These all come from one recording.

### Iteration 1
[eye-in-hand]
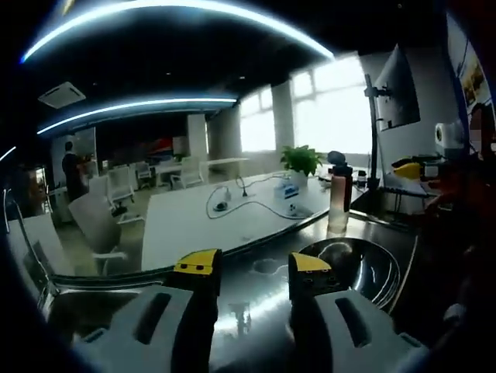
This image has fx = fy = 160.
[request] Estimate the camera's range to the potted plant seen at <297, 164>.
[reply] roughly 1.26 m
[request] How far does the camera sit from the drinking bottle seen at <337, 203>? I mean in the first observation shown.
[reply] roughly 0.49 m

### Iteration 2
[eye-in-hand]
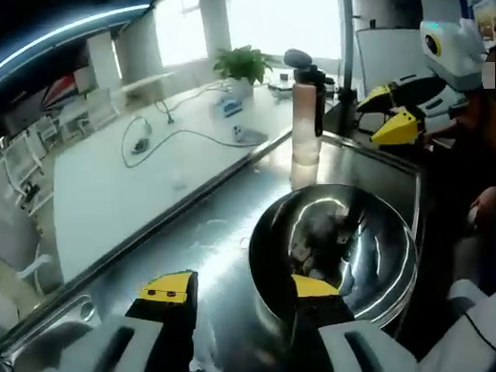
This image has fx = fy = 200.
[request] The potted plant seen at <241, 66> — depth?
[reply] roughly 0.99 m
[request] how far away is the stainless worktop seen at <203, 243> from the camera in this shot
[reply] roughly 0.32 m

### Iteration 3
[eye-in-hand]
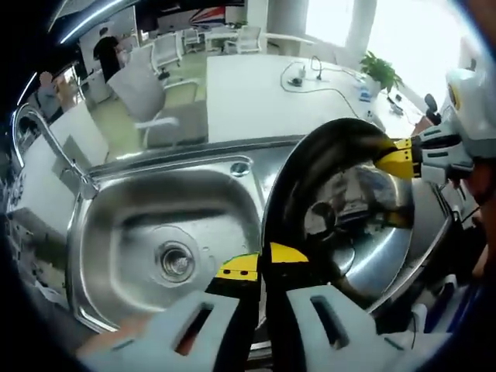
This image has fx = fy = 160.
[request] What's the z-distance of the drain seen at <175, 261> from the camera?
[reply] roughly 0.35 m
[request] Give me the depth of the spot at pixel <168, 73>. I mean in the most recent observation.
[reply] roughly 2.55 m

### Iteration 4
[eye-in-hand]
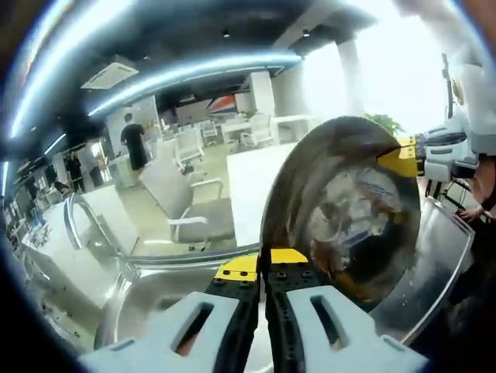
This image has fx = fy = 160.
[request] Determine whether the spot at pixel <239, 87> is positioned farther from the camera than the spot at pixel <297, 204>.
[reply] yes
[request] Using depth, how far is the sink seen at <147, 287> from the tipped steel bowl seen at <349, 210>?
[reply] roughly 0.54 m
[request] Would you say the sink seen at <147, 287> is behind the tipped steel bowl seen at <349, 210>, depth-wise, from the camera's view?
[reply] yes
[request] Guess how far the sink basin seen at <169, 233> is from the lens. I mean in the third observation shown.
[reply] roughly 0.38 m
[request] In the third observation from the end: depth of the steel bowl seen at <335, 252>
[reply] roughly 0.24 m

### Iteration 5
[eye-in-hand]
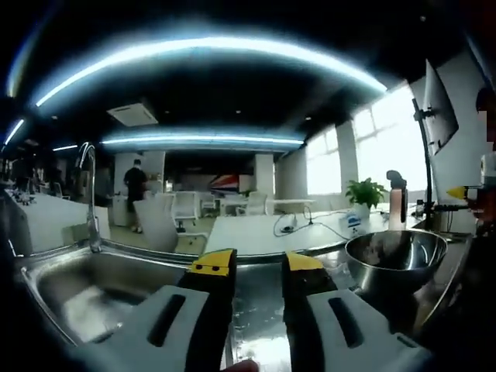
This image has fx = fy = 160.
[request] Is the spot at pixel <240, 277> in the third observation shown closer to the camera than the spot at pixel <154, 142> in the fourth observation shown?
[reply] yes
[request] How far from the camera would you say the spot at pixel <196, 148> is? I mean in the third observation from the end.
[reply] roughly 0.34 m
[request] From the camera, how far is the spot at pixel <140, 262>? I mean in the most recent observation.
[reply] roughly 0.32 m
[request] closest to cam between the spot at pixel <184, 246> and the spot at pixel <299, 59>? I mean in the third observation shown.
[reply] the spot at pixel <184, 246>
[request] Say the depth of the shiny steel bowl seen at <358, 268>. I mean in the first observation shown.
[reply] roughly 0.22 m
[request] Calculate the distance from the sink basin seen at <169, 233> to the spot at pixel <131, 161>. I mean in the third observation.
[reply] roughly 0.21 m
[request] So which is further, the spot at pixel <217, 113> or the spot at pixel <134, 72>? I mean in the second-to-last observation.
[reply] the spot at pixel <217, 113>
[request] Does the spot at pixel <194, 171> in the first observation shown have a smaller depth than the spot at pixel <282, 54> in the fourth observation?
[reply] yes
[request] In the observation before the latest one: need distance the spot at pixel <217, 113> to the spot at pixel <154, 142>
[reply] roughly 2.50 m
